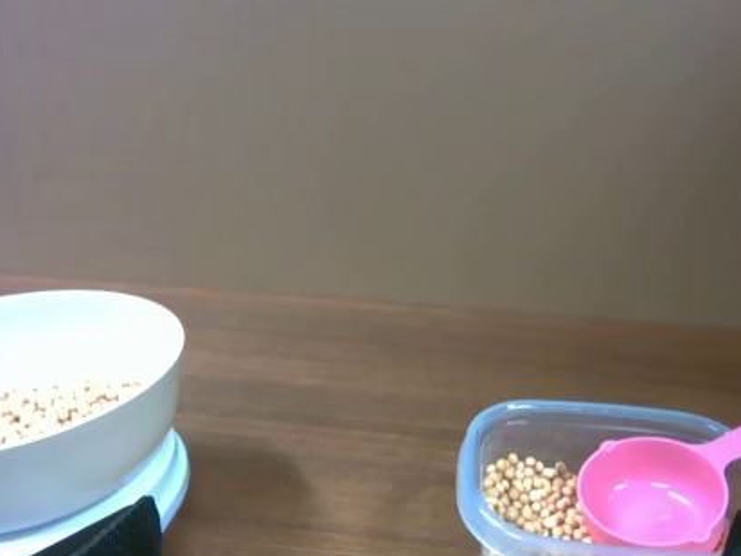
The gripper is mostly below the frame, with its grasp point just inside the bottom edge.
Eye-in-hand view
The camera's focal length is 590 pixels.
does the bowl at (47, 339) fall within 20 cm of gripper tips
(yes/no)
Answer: No.
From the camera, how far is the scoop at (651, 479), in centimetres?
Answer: 32.9 cm.
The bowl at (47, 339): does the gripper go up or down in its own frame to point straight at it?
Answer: Down.
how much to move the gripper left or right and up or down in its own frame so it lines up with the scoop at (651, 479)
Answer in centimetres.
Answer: Right 11.6 cm; down 14.6 cm.
